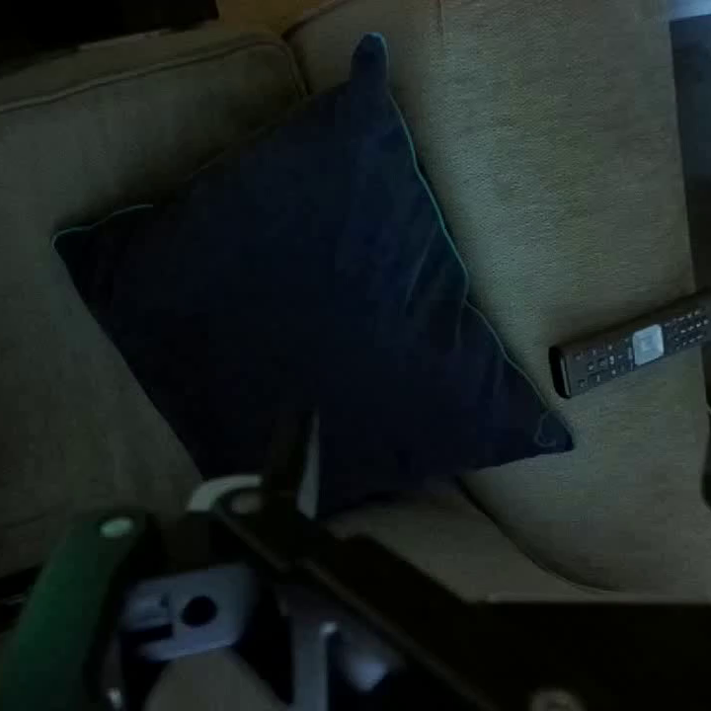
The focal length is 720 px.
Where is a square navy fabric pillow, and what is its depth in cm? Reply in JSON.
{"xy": [272, 289], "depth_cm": 65.9}
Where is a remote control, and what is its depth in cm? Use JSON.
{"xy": [609, 354], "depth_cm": 67.9}
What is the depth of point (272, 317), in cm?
66.8
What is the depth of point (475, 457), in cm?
70.5
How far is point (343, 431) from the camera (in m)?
0.692
